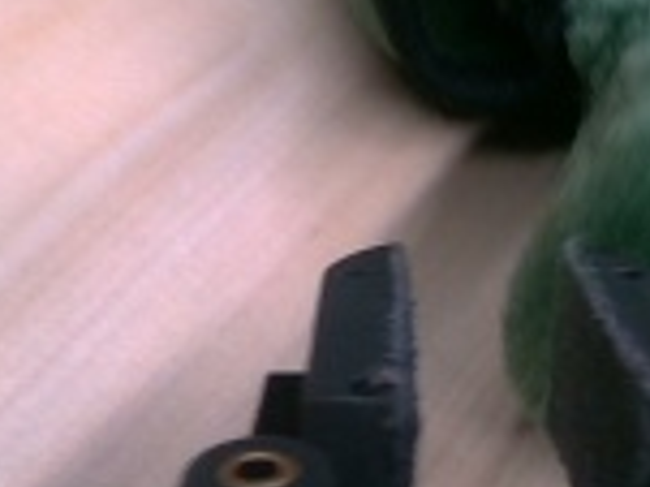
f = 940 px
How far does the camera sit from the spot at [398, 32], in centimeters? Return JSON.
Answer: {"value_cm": 15.6}
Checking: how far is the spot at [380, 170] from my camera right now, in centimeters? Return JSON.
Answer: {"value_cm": 16.9}
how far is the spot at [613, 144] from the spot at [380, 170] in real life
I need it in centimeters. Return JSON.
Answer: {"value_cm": 6.2}
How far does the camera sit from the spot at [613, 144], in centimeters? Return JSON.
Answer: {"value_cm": 11.2}
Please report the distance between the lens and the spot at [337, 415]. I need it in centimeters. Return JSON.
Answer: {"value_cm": 7.6}
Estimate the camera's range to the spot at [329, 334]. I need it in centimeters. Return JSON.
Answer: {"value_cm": 8.7}
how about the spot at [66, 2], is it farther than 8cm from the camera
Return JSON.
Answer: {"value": true}
